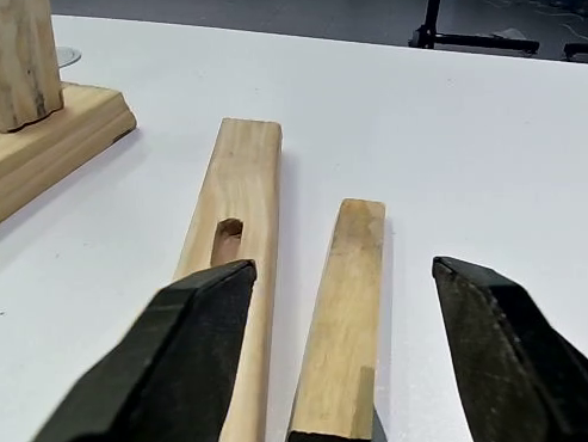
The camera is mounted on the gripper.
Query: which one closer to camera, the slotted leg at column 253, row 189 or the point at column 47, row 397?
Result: Looks like the point at column 47, row 397.
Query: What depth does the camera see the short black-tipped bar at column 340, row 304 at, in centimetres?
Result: About 15.0 cm.
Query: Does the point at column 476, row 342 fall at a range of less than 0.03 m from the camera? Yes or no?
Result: no
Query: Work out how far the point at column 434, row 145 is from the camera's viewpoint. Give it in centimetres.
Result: About 26.8 cm from the camera.
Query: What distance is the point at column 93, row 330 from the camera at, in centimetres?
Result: Estimated at 16.5 cm.
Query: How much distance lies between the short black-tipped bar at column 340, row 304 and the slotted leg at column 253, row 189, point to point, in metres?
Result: About 0.081 m, straight-line.
